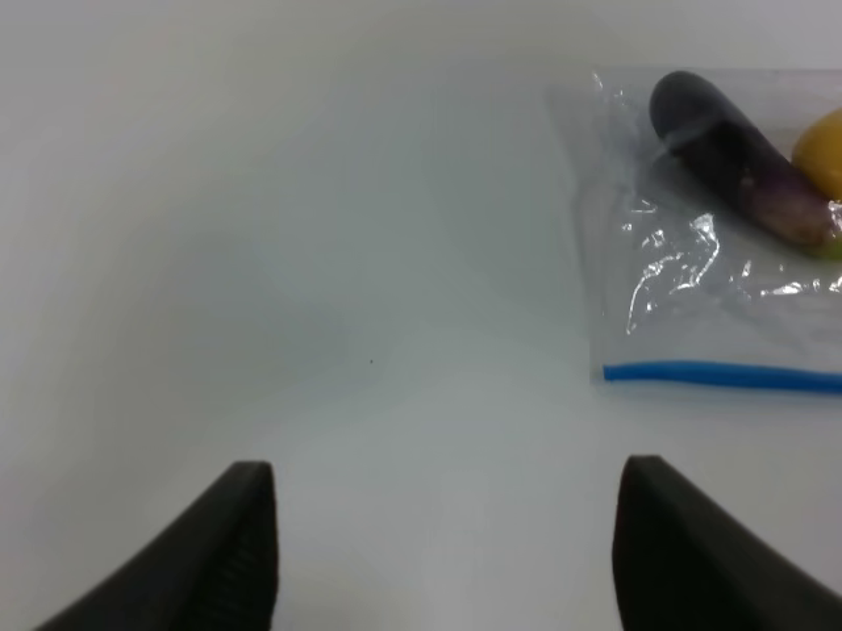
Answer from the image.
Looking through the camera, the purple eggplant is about 0.443 meters away.
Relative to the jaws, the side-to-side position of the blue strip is 0.149 meters right.
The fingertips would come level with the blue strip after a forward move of 0.250 meters.
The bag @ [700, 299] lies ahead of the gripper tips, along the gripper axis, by 0.293 meters.
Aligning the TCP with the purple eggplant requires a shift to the right.
